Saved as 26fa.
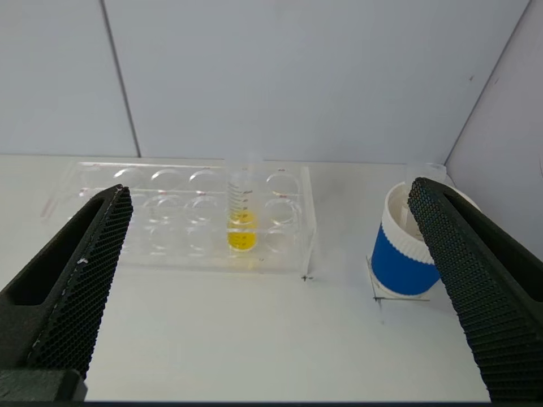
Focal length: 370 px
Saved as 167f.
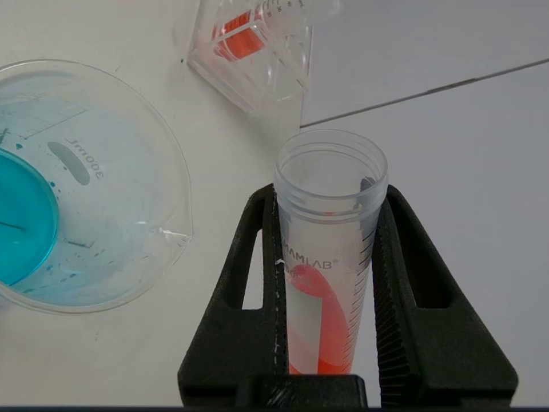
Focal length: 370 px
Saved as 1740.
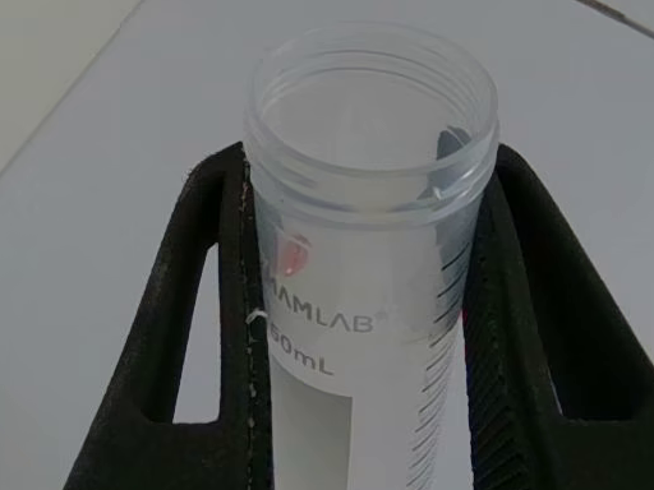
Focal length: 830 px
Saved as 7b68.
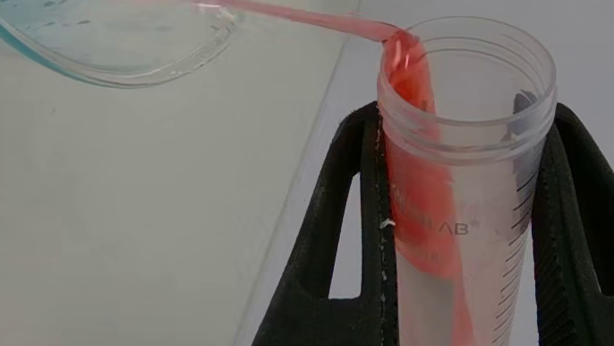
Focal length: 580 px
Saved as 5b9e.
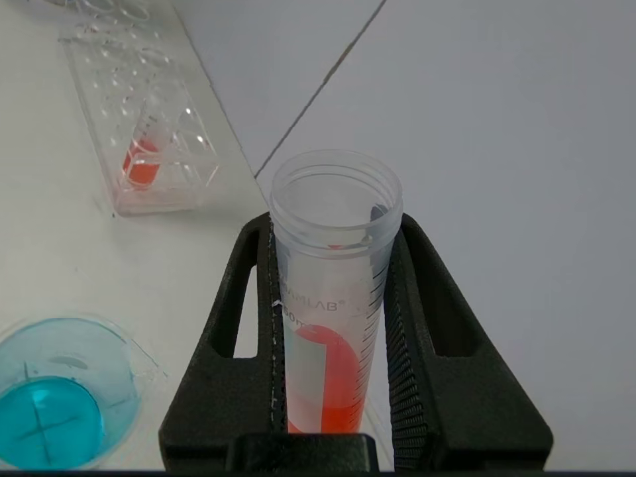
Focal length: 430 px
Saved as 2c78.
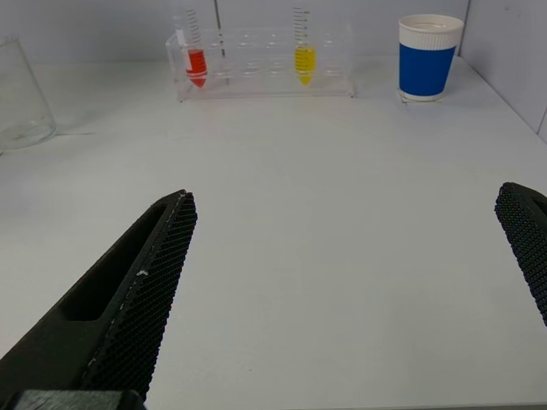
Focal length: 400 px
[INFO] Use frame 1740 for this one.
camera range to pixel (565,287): 13.7 cm.
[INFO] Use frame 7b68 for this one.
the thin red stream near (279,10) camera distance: 32.5 cm.
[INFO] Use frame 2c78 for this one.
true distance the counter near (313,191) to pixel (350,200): 3.6 cm.
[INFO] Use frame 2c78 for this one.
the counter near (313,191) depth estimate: 36.3 cm.
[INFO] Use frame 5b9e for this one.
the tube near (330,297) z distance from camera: 11.3 cm.
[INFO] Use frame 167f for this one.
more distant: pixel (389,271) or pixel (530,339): Pixel (530,339).
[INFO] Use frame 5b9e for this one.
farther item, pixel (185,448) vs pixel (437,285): Pixel (437,285).
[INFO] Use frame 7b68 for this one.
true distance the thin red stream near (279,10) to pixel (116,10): 11.1 cm.
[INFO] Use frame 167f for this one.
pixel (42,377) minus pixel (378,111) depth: -19.9 cm.
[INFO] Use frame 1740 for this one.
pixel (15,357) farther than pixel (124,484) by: 22.6 cm.
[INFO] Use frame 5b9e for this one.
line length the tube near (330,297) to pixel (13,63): 46.2 cm.
